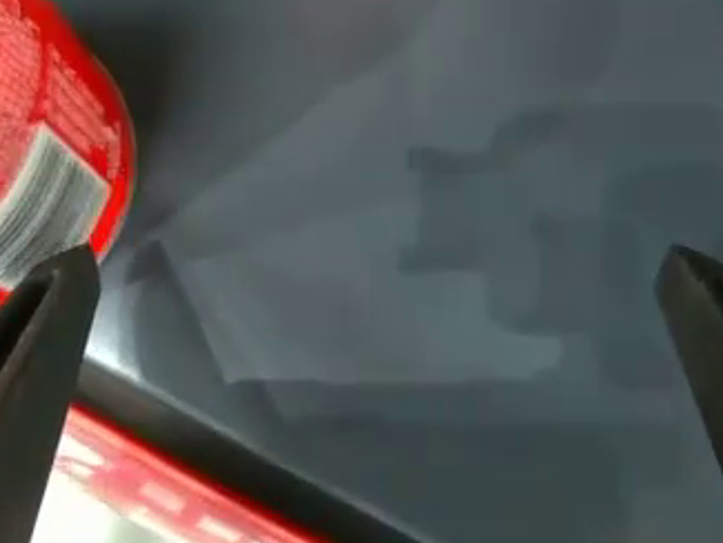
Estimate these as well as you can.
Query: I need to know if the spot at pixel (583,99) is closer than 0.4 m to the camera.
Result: Yes
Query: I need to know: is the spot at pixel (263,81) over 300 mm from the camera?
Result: No
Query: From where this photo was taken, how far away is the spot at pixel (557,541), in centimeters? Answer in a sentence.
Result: Measured from the camera, the spot at pixel (557,541) is 14 cm away.
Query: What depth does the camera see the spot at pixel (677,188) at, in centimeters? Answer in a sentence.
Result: In this image, the depth of the spot at pixel (677,188) is roughly 16 cm.
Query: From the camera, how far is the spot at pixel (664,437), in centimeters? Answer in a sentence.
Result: Seen from the camera, the spot at pixel (664,437) lies at a depth of 15 cm.
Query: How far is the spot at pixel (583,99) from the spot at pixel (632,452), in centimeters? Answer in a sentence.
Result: A straight line from the spot at pixel (583,99) to the spot at pixel (632,452) would be 8 cm long.
